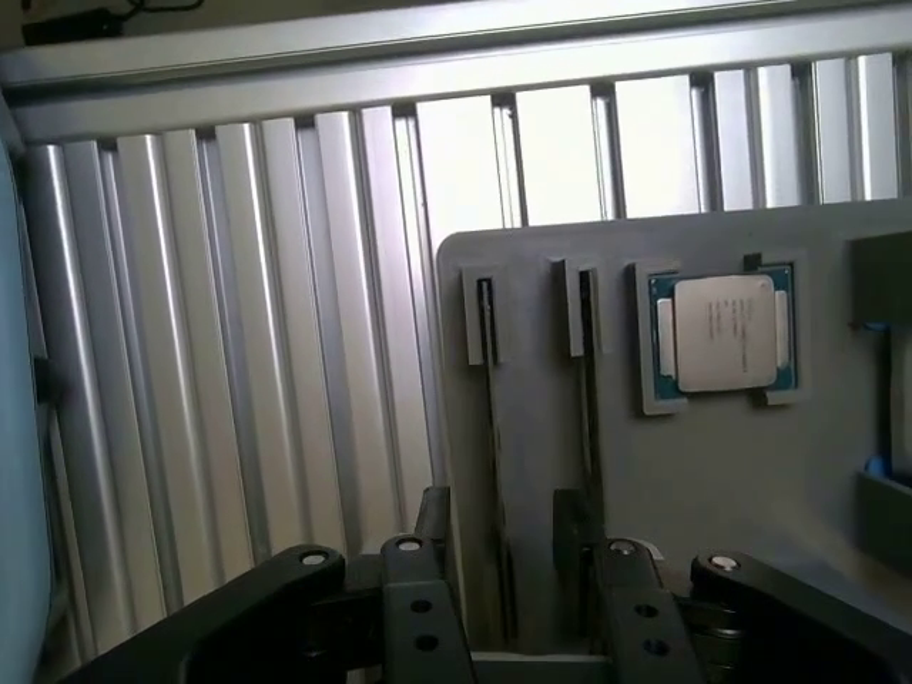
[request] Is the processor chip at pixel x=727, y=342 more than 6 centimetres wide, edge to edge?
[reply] No.
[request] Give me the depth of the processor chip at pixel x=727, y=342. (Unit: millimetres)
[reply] 207 millimetres.
